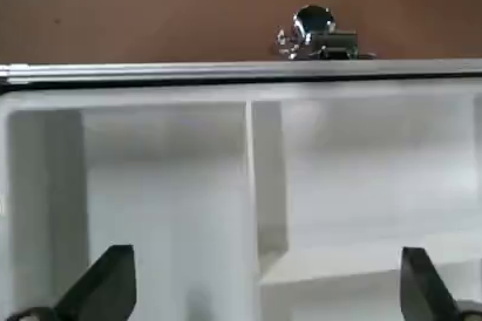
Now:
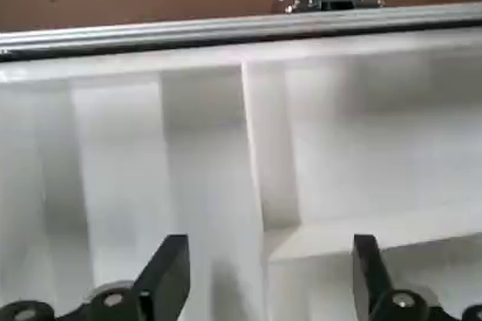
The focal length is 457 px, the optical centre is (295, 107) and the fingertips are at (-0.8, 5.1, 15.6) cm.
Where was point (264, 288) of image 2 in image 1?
[254, 309]
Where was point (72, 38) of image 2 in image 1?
[92, 73]
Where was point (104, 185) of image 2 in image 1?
[107, 200]
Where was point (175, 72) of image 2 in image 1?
[183, 106]
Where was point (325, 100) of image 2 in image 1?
[318, 136]
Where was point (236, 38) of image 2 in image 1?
[242, 79]
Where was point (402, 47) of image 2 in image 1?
[390, 93]
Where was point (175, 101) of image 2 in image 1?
[180, 131]
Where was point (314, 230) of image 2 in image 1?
[301, 255]
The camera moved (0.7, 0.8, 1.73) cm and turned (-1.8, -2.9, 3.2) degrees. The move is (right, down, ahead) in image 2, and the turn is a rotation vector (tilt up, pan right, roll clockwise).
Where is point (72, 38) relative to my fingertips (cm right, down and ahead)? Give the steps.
Match in image 1: (92, 73)
Lens distortion: small
With the camera's turn undone = (92, 73) rotated by (1.8, 2.9, -3.2) degrees = (117, 70)
Parallax in x = 117 - 72 = 45 px
Pixels from centre = 117 - 295 = -178 px
Depth = (focal length × move right - pixels from centre × move ahead) / parallax = (457 × 0.7 - (-178) × 1.73) / 45 = (319.9 - (-307.94)) / 45 = 627.84 / 45 = 14.0 cm
Right of the camera = (x - centre x) × depth / focal length = (72 - 295) × 14.0 / 457 = -6.8 cm
Down from the camera = (y - centre y) × depth / focal length = (38 - 107) × 14.0 / 457 = -2.1 cm
Offset = (right, down, depth) - fingertips = (-6.8, -2.1, 14.0) - (-0.8, 5.1, 15.6) = (-6.0, -7.2, -1.6) cm
If I closed now, would that point be between the fingertips? no
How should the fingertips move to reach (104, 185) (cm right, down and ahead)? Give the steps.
Match in image 1: (107, 200)
Lens distortion: small
With the camera's turn undone = (107, 200) rotated by (1.8, 2.9, -3.2) degrees = (139, 193)
Parallax in x = 139 - 104 = 35 px
Pixels from centre = 139 - 295 = -156 px
Depth = (focal length × move right - pixels from centre × move ahead) / parallax = (457 × 0.7 - (-156) × 1.73) / 35 = (319.9 - (-269.88)) / 35 = 589.78 / 35 = 16.9 cm
Right of the camera = (x - centre x) × depth / focal length = (104 - 295) × 16.9 / 457 = -7.1 cm
Down from the camera = (y - centre y) × depth / focal length = (185 - 107) × 16.9 / 457 = 2.9 cm
Offset = (right, down, depth) - fingertips = (-7.1, 2.9, 16.9) - (-0.8, 5.1, 15.6) = (-6.3, -2.2, 1.3) cm
If I closed now, would that point be between the fingertips? no
